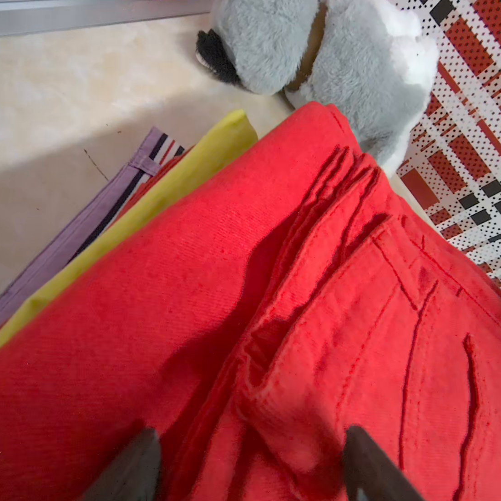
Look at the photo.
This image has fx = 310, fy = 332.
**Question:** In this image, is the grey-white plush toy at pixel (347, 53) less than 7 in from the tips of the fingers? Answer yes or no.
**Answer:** no

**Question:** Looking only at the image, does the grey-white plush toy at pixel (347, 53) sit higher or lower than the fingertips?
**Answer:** higher

